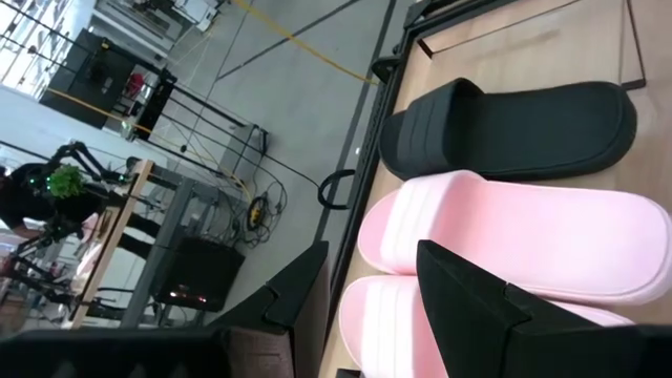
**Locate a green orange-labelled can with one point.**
No green orange-labelled can in this image

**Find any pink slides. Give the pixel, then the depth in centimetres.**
(504, 236), 26.3 centimetres

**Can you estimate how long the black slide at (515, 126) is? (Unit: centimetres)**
~23.8 centimetres

